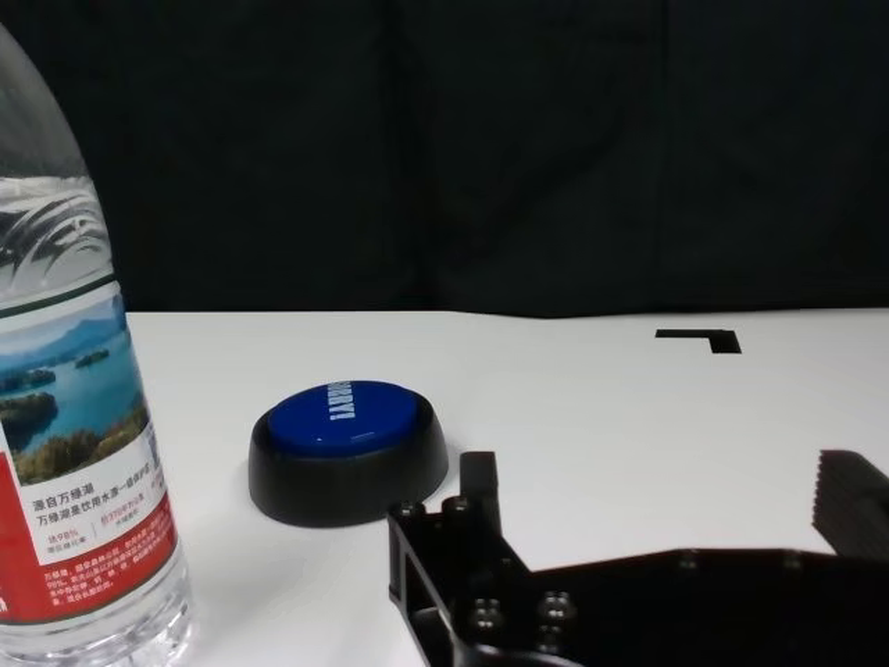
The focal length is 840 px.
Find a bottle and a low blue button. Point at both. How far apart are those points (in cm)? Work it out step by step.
Bottle: pixel (93, 580), depth ~ 23.7 cm
Low blue button: pixel (335, 420), depth ~ 34.4 cm
Offset across the image ~ 6.2 cm
Depth offset = 34.4 - 23.7 = 10.7 cm
Distance = sqrt(offset across the image**2 + depth offset**2) = sqrt(6.2**2 + 10.7**2) = 12.4 cm
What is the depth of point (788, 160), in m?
0.499
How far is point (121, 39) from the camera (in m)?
0.548
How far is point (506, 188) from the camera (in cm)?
54.9
